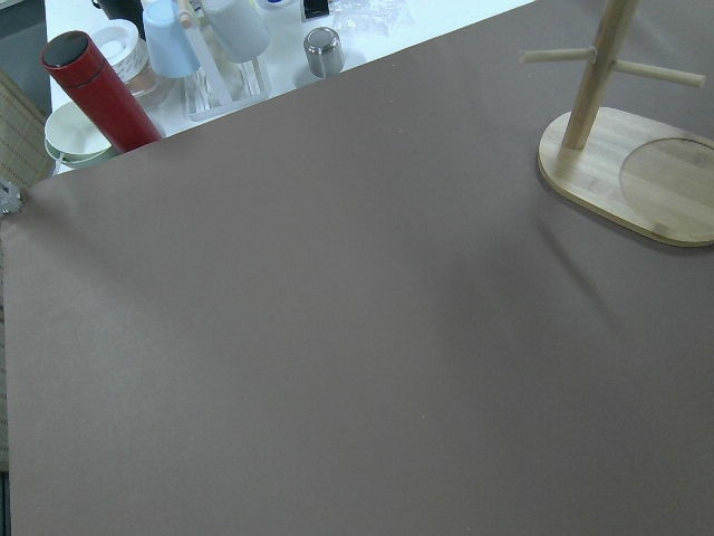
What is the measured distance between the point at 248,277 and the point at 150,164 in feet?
0.744

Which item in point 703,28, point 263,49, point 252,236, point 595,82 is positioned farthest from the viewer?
point 263,49

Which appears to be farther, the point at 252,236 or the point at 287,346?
the point at 252,236

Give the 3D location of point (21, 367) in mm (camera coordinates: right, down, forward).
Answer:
(-367, 106, 565)

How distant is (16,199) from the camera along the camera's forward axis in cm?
66.9

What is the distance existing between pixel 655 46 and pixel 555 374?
0.441 meters

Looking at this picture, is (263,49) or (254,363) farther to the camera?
(263,49)

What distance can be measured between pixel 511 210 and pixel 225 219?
32.5 cm

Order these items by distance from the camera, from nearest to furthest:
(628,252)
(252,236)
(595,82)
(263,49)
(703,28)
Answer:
(595,82) → (628,252) → (252,236) → (703,28) → (263,49)

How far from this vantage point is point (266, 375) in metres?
0.519

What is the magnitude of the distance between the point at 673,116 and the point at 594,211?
0.160 meters

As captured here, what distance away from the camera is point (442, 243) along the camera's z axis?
55.5 centimetres

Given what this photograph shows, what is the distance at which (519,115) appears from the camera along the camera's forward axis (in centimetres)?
61.5

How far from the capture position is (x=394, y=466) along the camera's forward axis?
46.4 cm

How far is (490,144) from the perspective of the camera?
0.603 meters

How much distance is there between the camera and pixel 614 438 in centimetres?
44.7

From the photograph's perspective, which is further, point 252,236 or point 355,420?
point 252,236

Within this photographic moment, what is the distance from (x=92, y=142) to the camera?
78.9cm

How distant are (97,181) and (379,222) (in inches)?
14.83

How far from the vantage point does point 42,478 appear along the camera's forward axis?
506 mm

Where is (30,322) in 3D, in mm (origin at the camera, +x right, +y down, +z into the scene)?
(-372, 58, 589)

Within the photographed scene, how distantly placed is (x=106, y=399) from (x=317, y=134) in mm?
385

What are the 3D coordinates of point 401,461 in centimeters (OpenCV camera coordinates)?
(3.9, 17.1, 46.5)
